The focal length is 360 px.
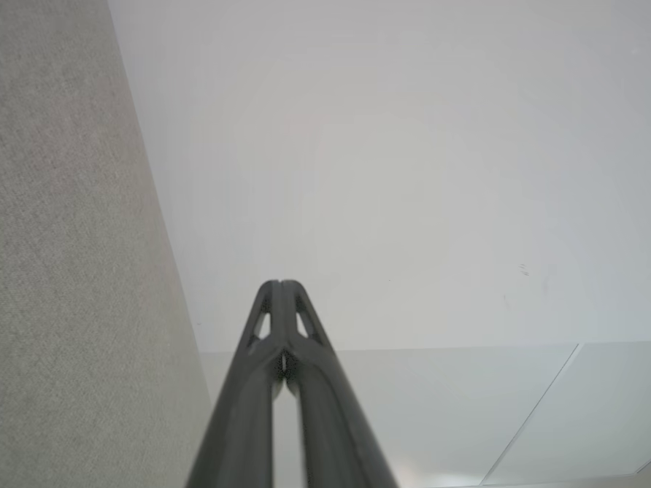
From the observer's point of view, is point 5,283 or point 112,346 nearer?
point 5,283

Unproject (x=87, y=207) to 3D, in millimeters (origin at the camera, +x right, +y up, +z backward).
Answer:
(-168, 26, -233)

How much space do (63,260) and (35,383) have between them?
0.072 meters

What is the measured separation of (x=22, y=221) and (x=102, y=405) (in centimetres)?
15.4

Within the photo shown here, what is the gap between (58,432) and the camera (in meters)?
0.198

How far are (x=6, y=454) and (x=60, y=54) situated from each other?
24.0 centimetres

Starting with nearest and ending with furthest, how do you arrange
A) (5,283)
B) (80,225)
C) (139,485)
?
1. (5,283)
2. (80,225)
3. (139,485)

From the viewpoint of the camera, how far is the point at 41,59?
0.618 ft

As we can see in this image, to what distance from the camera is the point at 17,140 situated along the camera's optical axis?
168mm

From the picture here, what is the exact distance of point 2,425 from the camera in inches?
6.18

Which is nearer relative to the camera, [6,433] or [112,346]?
[6,433]

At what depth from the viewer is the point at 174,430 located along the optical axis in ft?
1.330

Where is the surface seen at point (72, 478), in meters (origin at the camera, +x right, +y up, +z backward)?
(-0.163, -0.153, -0.211)

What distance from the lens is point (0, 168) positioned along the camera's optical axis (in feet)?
0.511

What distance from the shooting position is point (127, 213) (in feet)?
0.972

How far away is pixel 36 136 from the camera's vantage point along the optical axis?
18.3 cm

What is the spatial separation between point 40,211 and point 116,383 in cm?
15.4

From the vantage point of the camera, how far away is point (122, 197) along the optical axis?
289 millimetres

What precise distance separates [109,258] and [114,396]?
11.0 cm

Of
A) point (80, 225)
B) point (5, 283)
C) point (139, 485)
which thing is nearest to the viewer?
point (5, 283)

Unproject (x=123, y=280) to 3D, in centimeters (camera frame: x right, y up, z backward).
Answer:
(-17.1, -3.1, -28.5)

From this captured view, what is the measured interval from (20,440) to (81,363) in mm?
58

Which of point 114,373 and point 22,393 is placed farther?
point 114,373
